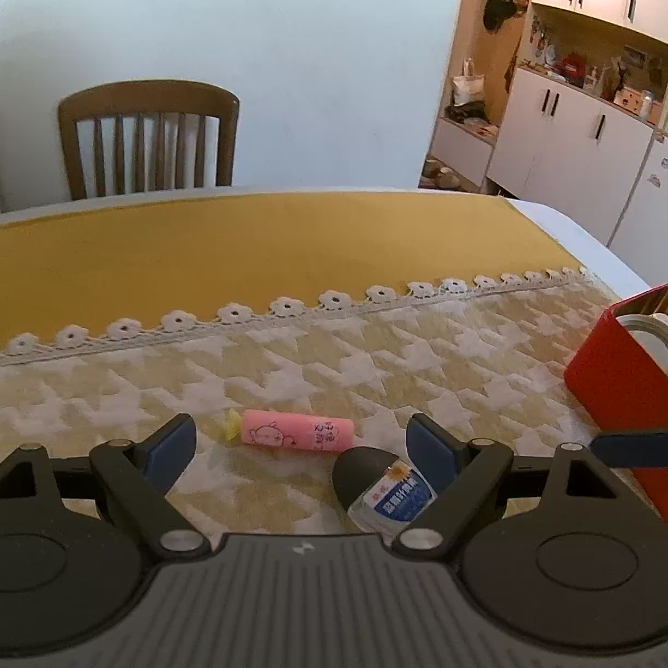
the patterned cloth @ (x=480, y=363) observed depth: 25.3 centimetres.
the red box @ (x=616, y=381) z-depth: 20.7 centimetres.
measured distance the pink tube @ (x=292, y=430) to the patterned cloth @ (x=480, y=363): 14.3 centimetres.
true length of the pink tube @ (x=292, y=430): 5.2 centimetres.
